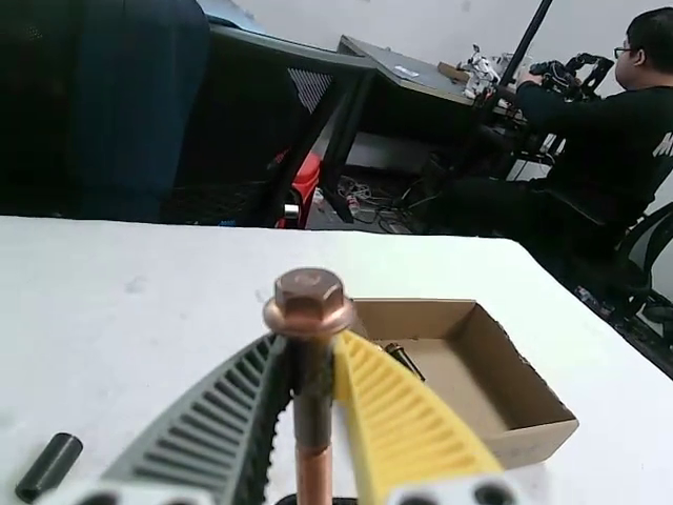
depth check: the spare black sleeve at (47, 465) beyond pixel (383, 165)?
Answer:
nope
